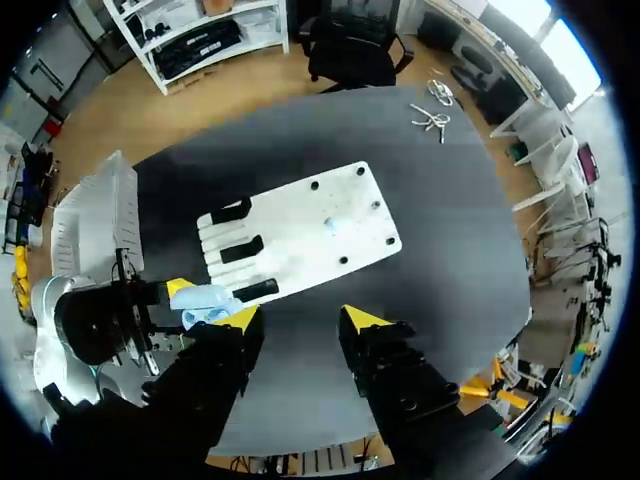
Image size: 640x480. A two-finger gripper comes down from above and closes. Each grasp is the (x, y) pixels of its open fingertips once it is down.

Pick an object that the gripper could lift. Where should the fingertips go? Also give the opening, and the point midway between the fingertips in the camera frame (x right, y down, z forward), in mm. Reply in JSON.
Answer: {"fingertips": [[231, 202], [237, 227]], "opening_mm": 42, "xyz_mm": [-112, -28, 308]}

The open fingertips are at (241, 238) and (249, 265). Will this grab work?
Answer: Yes

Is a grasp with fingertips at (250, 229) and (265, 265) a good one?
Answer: Yes

